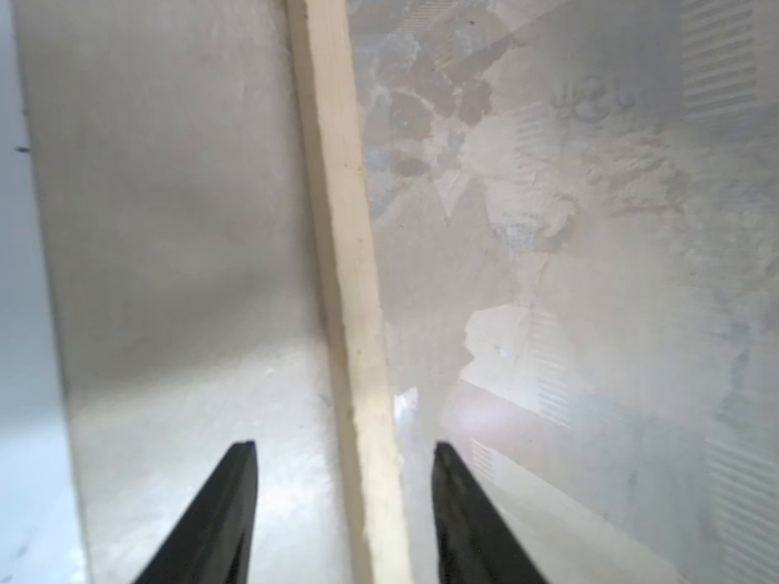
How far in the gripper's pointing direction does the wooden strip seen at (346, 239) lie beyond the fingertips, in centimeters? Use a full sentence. In the pointing direction, the distance still to close between the jaws and the wooden strip seen at (346, 239) is 6.9 centimeters.
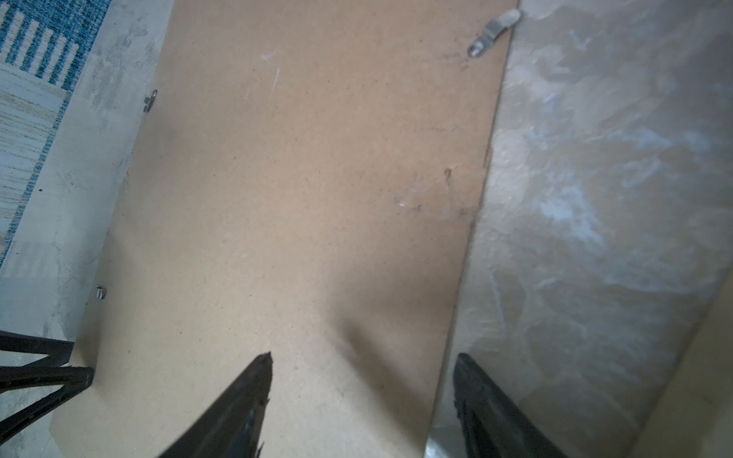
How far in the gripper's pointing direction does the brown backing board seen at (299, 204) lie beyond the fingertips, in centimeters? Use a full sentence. In the pointing direction, the distance still to close between the jaws and the brown backing board seen at (299, 204) is 7.3 centimeters.
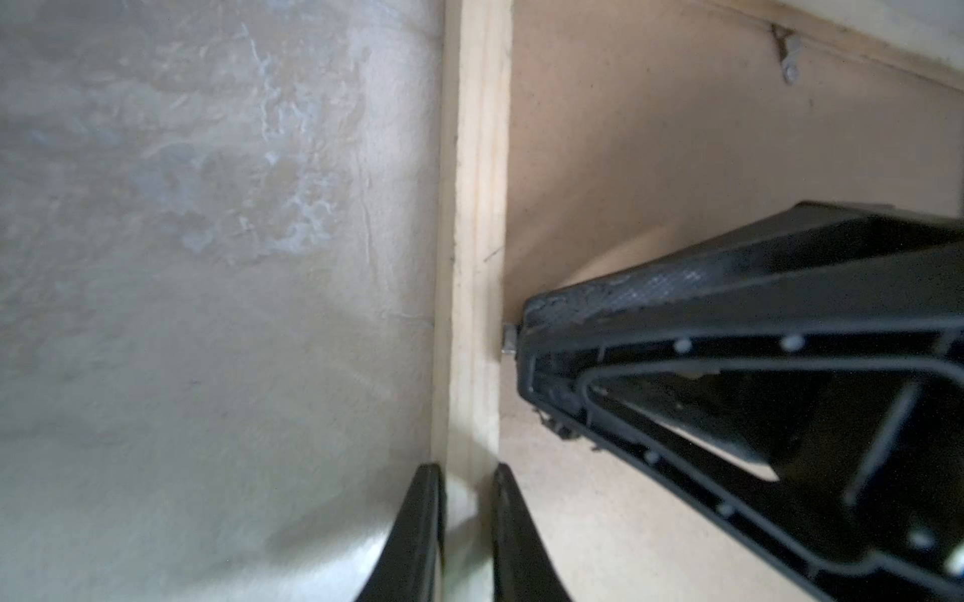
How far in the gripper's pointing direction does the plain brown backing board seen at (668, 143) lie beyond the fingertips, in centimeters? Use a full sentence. In the pointing direction, the distance still to close between the jaws and the plain brown backing board seen at (668, 143) is 6.1 centimeters.
